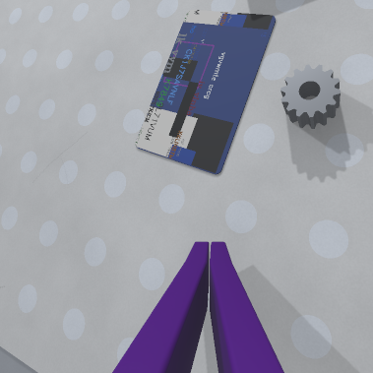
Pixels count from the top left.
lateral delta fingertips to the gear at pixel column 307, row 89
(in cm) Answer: 4.2 cm right
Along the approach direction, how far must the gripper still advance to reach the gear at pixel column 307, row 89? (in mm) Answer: ~12 mm
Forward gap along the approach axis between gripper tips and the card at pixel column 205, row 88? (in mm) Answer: ~39 mm
